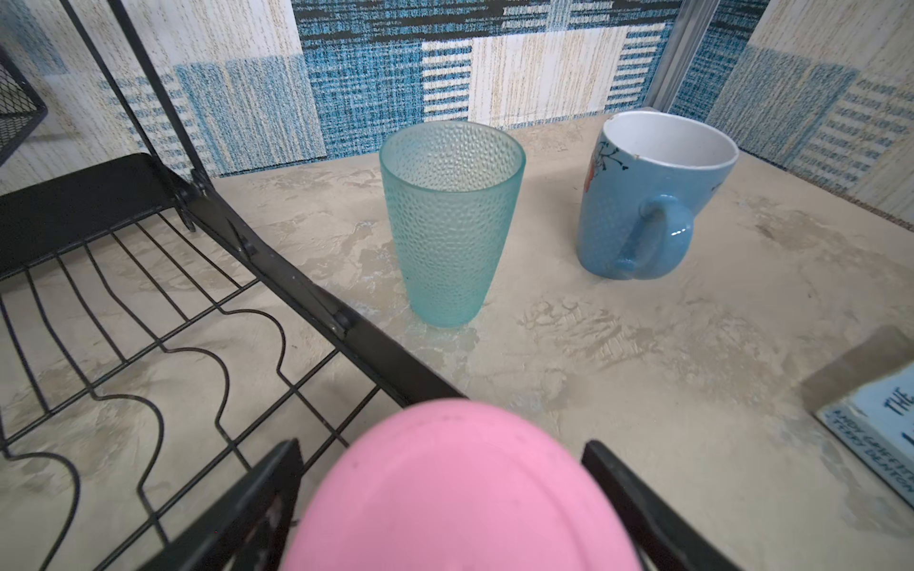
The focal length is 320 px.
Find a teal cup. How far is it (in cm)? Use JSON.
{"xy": [439, 246], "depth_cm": 17.5}
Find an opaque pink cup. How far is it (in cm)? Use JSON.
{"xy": [455, 490], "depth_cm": 5.3}
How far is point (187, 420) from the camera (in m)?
0.174
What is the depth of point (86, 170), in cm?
24.9
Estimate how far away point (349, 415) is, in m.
0.178
